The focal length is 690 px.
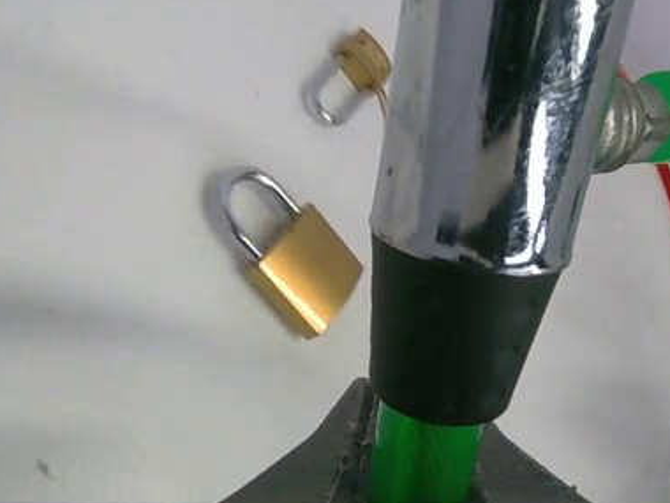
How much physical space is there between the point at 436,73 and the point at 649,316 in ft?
1.942

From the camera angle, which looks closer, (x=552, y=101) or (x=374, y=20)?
(x=552, y=101)

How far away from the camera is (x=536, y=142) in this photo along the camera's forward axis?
60mm

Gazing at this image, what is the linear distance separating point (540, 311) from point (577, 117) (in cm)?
2.0

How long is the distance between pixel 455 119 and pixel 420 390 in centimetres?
2.8

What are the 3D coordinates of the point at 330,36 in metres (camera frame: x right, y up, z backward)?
(-0.001, 0.114, -0.382)

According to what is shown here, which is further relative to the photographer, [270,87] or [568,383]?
[568,383]

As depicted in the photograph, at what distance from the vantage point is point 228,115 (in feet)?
1.019

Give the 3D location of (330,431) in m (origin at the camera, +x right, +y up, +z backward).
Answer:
(-0.001, -0.028, -0.107)

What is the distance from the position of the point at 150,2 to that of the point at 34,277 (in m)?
0.134

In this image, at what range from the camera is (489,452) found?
0.094 meters

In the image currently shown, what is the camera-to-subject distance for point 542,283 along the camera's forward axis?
66mm

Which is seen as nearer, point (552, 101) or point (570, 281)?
point (552, 101)

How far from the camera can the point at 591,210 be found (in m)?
0.563

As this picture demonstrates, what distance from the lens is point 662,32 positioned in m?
0.727

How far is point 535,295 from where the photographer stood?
66 millimetres

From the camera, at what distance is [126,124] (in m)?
0.272

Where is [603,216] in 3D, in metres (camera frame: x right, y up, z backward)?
(0.232, 0.031, -0.579)

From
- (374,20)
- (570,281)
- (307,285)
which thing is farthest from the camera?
(570,281)

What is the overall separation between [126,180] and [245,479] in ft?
0.385

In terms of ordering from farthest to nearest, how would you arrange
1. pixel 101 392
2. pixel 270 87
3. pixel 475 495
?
pixel 270 87 > pixel 101 392 > pixel 475 495

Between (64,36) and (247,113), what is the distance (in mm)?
80

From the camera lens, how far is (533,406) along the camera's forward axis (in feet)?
1.321
